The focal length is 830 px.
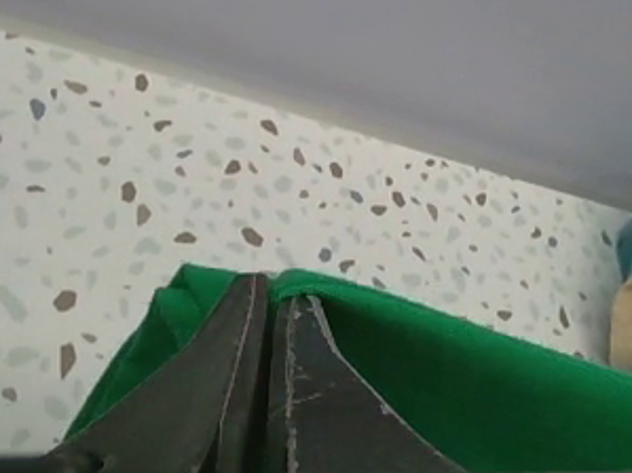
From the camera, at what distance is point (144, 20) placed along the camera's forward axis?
2.425ft

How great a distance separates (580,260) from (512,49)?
0.259 m

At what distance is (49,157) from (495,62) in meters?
0.435

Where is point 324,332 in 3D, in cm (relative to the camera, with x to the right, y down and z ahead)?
(0.1, 1.3, 11.5)

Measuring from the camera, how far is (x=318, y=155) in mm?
802

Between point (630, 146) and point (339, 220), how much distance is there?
385mm

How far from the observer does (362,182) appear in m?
0.811

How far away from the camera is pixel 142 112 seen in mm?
726

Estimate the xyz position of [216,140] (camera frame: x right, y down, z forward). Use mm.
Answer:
(-91, -89, 751)

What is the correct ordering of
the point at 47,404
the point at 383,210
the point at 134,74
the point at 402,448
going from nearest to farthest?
the point at 402,448 < the point at 47,404 < the point at 134,74 < the point at 383,210

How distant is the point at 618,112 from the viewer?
2.901ft

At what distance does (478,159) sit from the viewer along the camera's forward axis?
2.998ft

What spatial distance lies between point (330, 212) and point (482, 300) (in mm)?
176

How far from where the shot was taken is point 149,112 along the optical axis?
28.75 inches

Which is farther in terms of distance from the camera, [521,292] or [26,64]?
[521,292]

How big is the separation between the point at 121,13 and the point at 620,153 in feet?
1.904

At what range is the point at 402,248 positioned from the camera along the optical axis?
796mm

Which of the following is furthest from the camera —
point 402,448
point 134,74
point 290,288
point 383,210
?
point 383,210

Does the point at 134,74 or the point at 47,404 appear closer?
the point at 47,404

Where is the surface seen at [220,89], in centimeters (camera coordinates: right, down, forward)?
(-9.1, -14.2, 78.4)

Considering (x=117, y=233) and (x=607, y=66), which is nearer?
(x=117, y=233)

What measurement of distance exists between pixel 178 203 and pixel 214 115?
0.357ft

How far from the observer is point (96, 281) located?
63.1cm
